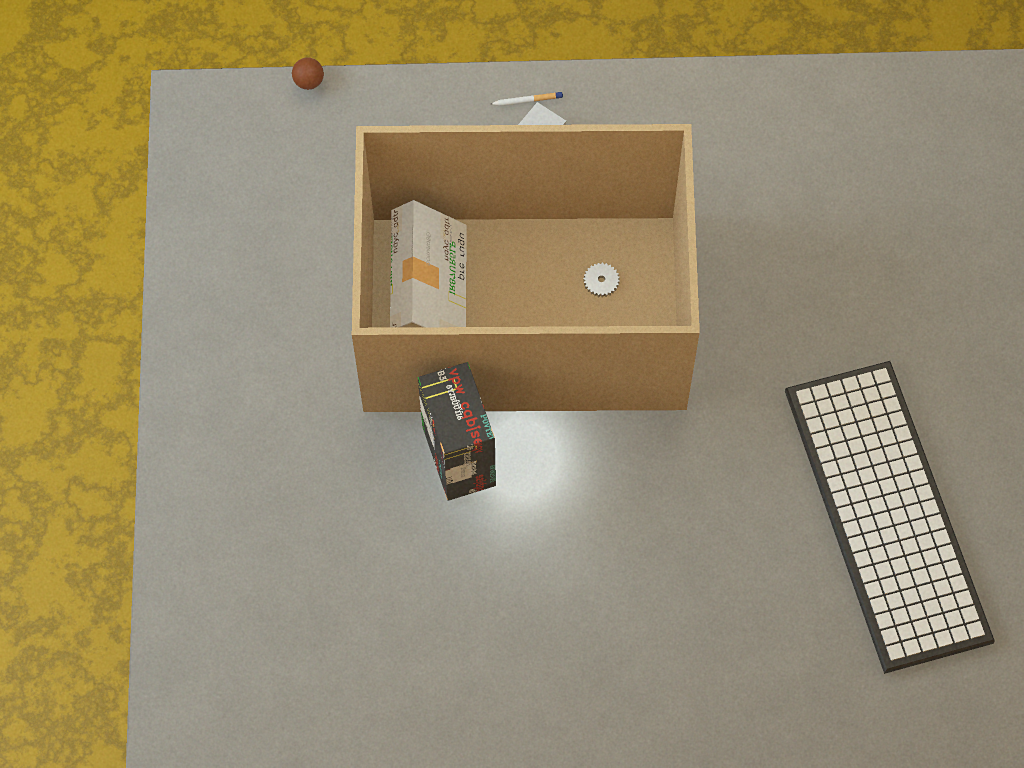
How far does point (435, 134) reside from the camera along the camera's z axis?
9.043ft

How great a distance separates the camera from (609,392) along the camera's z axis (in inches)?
110.40

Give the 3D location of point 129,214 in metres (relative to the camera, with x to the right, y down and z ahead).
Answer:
(-0.591, -0.262, 3.755)

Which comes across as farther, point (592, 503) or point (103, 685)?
point (103, 685)

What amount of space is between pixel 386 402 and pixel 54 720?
35.91 inches

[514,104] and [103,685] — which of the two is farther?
[103,685]

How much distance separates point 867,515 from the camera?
2787 mm

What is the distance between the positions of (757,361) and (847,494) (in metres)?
0.20

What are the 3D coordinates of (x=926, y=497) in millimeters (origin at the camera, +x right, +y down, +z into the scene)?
(477, 131, 2792)

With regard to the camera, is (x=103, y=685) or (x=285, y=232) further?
(x=103, y=685)

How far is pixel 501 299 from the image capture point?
290.8cm

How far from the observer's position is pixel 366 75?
9.953 ft

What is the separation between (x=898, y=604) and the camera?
274.2 cm

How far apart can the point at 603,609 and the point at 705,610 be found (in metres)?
0.12

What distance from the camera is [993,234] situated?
2944 mm

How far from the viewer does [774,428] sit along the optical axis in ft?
9.33

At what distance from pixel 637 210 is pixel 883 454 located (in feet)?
1.38
